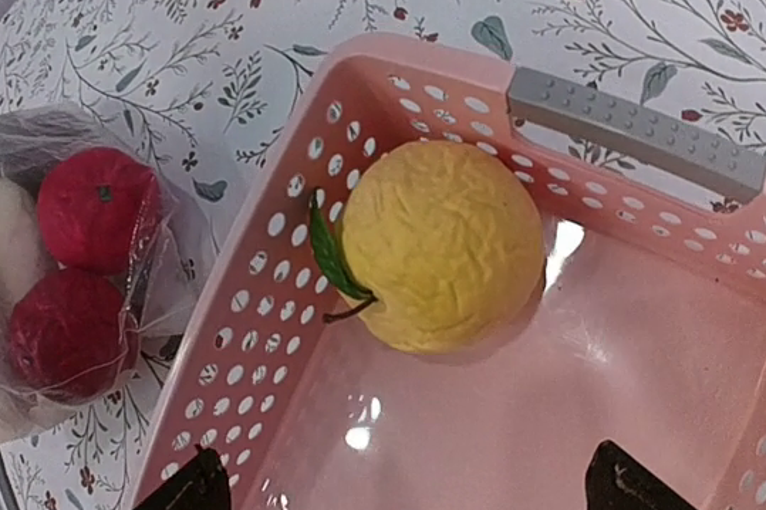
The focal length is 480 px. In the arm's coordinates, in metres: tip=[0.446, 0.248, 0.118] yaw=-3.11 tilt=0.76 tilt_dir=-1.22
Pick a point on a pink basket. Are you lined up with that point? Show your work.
Pink basket: at (286, 301)
Where the gripper would land if it went straight down: (477, 414)
Error right in the picture ≈ -0.068 m
Error up in the picture ≈ 0.048 m
Picture right, in the arm's axes = (cos(yaw), sin(yaw)) = (cos(-3.11), sin(-3.11)) = (-1.000, -0.032)
Picture up, in the arm's axes = (-sin(yaw), cos(yaw)) = (0.032, -1.000)
Move = error right × picture right + error up × picture up = -0.068 × (-1.000, -0.032) + 0.048 × (0.032, -1.000) = (0.070, -0.046) m
New position = tip + move = (0.446, 0.248) + (0.070, -0.046) = (0.516, 0.202) m
Length of the move = √(0.070² + (-0.046)²) = 0.084 m
Lined up (within 0.02 m)? 0.084 ≥ 0.02, so no
